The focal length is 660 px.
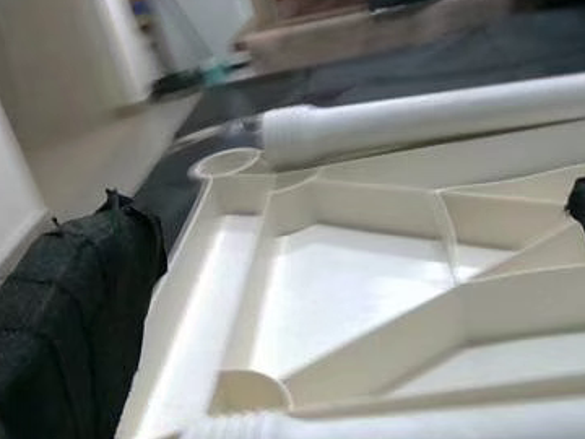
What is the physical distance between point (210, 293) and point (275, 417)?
0.147 m

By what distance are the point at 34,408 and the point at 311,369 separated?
22.2 centimetres

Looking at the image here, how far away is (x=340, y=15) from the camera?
45.01 inches

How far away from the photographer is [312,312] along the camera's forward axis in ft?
1.193

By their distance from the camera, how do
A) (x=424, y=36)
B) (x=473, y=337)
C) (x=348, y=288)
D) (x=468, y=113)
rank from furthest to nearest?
1. (x=424, y=36)
2. (x=468, y=113)
3. (x=348, y=288)
4. (x=473, y=337)

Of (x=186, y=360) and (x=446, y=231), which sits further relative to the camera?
(x=446, y=231)

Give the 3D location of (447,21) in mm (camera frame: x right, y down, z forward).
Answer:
(270, -341, 1105)

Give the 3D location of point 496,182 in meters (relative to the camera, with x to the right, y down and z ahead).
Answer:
(0.133, -0.024, 0.422)

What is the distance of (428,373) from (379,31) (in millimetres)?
924

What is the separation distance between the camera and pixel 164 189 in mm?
579

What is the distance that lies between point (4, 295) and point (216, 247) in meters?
0.362

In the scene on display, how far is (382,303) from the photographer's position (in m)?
0.356

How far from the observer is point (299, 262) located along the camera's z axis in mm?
419

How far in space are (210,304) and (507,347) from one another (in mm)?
159

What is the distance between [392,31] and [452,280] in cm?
84.8

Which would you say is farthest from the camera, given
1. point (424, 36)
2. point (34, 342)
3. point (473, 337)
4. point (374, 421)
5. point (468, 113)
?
point (424, 36)

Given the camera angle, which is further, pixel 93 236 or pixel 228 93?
pixel 228 93

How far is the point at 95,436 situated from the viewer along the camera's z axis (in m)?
0.083

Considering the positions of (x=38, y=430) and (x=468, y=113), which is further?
(x=468, y=113)

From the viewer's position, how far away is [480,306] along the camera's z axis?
12.28 inches

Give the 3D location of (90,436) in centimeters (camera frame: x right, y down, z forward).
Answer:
(-2.4, 2.5, 8.2)

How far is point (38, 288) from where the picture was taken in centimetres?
7.7

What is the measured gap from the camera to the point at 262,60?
1.162 m
